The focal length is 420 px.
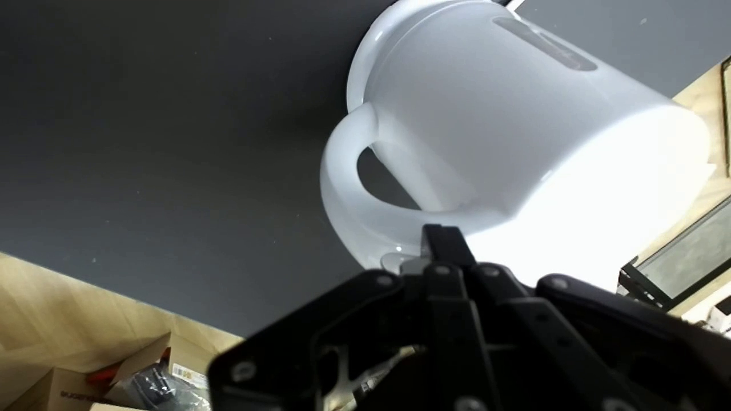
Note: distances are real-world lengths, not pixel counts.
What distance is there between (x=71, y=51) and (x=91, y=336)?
55.79 inches

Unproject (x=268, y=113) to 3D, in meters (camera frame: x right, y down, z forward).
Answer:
(-0.068, -0.065, 0.289)

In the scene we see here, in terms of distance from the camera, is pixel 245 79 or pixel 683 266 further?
pixel 683 266

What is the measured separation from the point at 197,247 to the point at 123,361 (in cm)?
140.9

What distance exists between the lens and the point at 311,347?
0.093 meters

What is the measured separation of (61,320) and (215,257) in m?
1.229

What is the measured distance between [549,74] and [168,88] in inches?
8.37

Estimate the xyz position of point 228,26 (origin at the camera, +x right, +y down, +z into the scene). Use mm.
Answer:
(-81, -106, 245)

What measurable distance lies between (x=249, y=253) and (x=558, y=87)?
0.276 metres

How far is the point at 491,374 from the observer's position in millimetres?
77

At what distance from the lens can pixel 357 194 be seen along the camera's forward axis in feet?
0.653

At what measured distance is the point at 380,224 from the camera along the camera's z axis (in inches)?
7.29

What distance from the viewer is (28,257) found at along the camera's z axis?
0.291m

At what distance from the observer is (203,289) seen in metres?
0.371

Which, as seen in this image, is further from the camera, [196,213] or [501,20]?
[196,213]

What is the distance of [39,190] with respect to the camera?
26.4cm

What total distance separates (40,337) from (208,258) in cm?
129.3

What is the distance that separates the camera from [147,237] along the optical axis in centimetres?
31.6

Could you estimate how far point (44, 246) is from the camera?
0.290m

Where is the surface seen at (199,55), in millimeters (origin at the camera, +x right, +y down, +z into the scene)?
(-99, -91, 249)

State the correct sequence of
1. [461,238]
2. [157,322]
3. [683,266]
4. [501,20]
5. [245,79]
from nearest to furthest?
1. [461,238]
2. [501,20]
3. [245,79]
4. [157,322]
5. [683,266]

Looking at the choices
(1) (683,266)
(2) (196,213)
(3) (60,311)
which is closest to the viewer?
(2) (196,213)

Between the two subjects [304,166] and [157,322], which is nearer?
[304,166]
